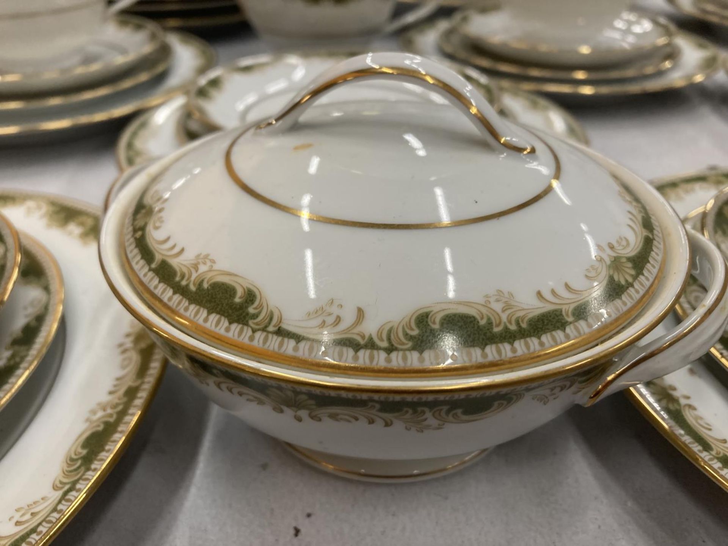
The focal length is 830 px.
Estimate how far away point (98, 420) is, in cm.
20.9
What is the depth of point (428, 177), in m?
0.193
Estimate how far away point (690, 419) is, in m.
0.211
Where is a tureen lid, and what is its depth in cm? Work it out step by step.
Position in the image: (391, 235)
Edge pixels: (125, 228), (660, 242)
Span in the image = sqrt((660 - 125)**2 + (242 - 228)**2) = 535 px
True span ~ 12.2 cm
Distance from the camera = focal length * true span / span in the image = 830 * 12.2 / 535 = 18.9 cm
